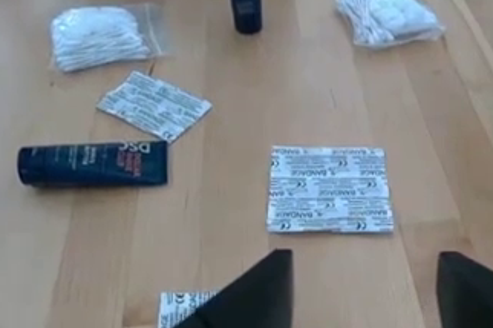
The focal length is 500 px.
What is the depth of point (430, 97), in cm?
44.6
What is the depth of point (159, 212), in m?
0.362
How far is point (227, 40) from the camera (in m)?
0.496
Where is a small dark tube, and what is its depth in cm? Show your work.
Location: (120, 163)
Edge pixels: (91, 144), (92, 186)
Span in pixels = √((92 - 91)² + (186 - 144)²) = 42 px
True span ≈ 3.2 cm
Depth = focal length · true span / span in pixels = 500 · 3.2 / 42 = 38.1 cm
